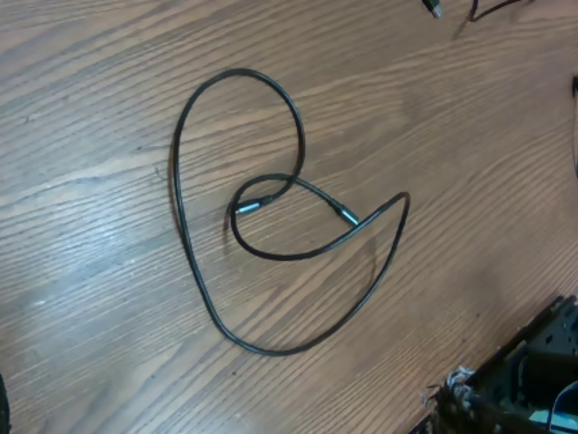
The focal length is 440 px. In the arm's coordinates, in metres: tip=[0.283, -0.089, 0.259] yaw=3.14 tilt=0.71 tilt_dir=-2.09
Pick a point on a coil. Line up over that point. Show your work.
Coil: pixel (176, 176)
Spot straight below the gripper: (87, 333)
Gap right in the picture ≈ 0.067 m
Gap up in the picture ≈ 0.133 m
Picture right, in the arm's axes = (cos(yaw), sin(yaw)) = (cos(3.14), sin(3.14)) = (-1.000, 0.002)
Picture up, in the arm's axes = (-sin(yaw), cos(yaw)) = (-0.002, -1.000)
Move = gap right * picture right + gap up * picture up = 0.067 * (-1.000, 0.002) + 0.133 * (-0.002, -1.000) = (-0.067, -0.133) m
Goal = tip + move = (0.283, -0.089) + (-0.067, -0.133) = (0.216, -0.222) m
Length of the move = sqrt((-0.067)^2 + (-0.133)^2) = 0.149 m
Lined up before moving (within 0.02 m)? 0.149 >= 0.02, so no
